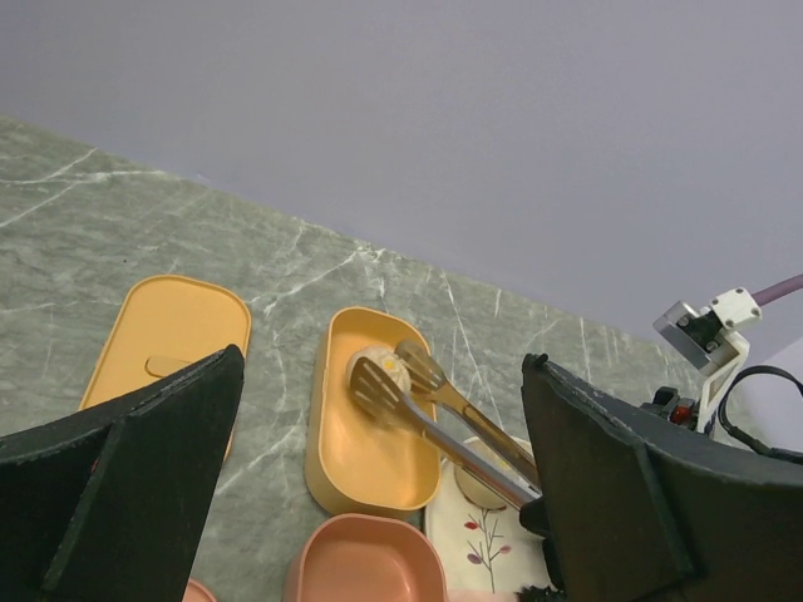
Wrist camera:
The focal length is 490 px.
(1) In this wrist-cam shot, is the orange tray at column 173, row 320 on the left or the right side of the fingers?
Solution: left
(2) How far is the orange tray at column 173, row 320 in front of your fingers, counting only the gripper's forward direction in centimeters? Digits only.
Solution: 16.7
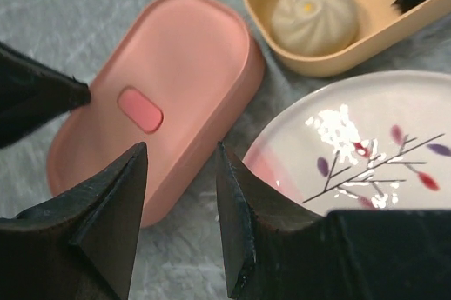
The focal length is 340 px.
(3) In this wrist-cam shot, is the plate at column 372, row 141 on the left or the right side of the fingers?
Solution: right
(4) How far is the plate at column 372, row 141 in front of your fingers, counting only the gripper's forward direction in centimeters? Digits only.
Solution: 4.4
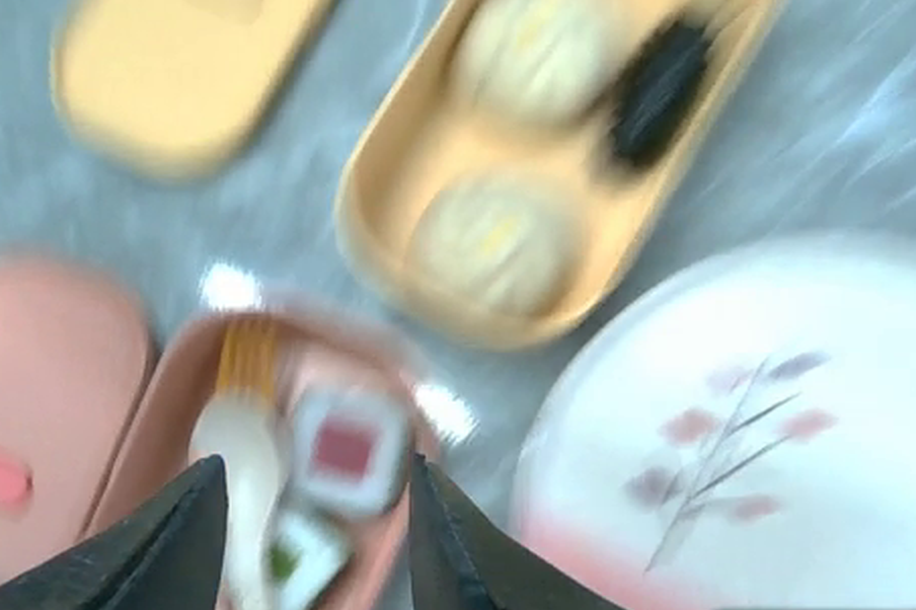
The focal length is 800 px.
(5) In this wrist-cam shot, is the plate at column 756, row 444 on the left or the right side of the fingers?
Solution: right
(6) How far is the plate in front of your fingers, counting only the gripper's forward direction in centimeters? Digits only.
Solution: 8.2
